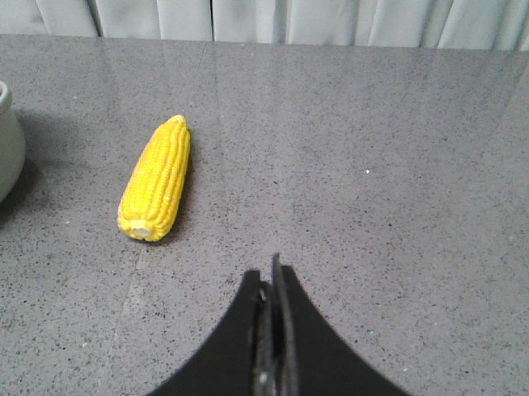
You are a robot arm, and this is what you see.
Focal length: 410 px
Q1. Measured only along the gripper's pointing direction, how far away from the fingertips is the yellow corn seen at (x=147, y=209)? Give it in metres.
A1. 0.228 metres

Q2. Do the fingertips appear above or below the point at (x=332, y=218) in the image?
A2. below

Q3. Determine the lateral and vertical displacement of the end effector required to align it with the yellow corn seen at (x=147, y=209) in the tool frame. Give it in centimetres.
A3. left by 10.5 centimetres / down by 7.2 centimetres

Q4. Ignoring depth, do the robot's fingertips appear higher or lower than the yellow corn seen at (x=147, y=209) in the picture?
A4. lower

